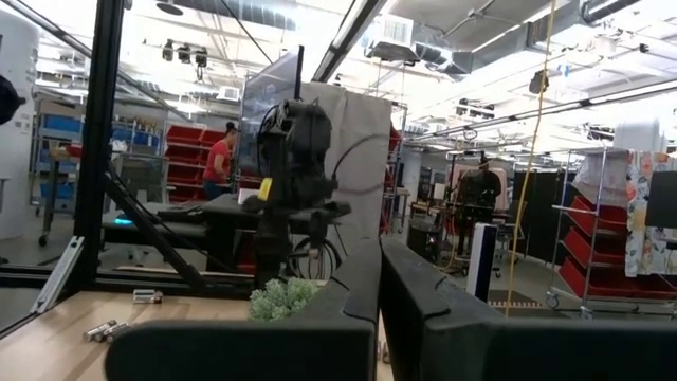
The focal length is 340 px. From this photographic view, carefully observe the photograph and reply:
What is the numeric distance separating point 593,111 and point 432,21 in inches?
111.07

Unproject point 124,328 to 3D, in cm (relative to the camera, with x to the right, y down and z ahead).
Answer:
(-34.5, 21.3, 53.7)

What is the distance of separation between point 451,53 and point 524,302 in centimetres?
304.8

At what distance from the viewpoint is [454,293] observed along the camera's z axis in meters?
0.068

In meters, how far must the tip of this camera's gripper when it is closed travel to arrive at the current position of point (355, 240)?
2.473

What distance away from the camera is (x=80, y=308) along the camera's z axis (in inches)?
23.92

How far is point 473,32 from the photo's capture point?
4118 millimetres

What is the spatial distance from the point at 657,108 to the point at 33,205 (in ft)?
25.178

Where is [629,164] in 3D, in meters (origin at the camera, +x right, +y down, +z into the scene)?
(2.898, -0.294, 3.434)

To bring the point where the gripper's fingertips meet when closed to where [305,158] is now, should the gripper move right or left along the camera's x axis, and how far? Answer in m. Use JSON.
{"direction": "left", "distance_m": 0.069}

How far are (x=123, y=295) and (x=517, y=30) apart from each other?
453.7 cm

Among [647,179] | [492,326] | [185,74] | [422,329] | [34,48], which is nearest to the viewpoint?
[492,326]

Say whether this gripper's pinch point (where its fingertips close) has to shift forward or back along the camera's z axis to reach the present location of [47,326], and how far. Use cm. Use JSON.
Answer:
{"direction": "forward", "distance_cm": 42.4}

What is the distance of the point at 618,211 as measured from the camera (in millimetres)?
3490

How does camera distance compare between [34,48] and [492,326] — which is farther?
[34,48]

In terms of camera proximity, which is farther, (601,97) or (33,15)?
(601,97)

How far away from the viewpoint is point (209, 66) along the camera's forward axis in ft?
17.172

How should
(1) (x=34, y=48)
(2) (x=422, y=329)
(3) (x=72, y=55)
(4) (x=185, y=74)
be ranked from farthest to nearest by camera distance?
(4) (x=185, y=74), (3) (x=72, y=55), (1) (x=34, y=48), (2) (x=422, y=329)

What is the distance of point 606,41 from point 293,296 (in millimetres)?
4657

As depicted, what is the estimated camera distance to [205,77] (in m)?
5.245

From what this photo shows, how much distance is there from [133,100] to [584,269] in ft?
20.511

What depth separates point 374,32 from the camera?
3.729 meters

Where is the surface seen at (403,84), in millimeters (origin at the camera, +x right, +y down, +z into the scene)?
(907, -1637, 5134)

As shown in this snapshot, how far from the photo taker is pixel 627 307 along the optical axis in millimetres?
3606

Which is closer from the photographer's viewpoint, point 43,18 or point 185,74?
point 43,18

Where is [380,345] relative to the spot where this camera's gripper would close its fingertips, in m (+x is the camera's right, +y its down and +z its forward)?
(0.054, 0.243, 0.479)

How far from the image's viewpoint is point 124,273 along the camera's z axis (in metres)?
0.749
